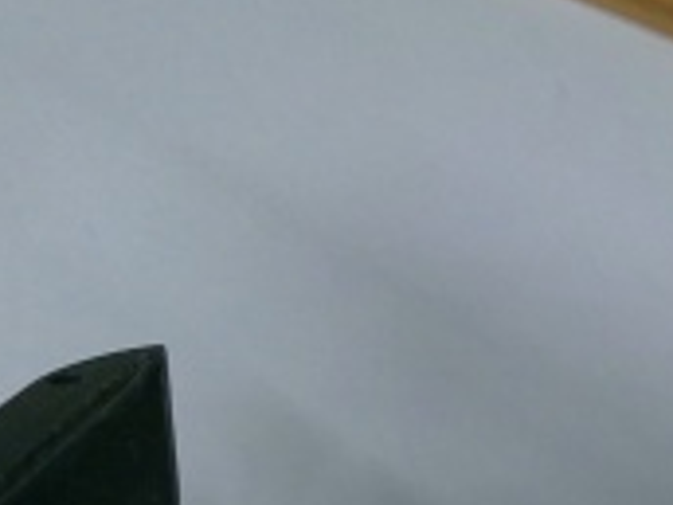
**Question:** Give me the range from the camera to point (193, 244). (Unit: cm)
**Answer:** 16.9cm

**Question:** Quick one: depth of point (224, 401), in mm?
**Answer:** 152mm

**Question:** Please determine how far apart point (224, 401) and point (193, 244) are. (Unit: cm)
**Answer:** 3.3cm

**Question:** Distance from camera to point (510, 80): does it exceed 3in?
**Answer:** Yes

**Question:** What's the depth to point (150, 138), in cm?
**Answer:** 18.4cm

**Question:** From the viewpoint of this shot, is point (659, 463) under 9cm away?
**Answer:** No

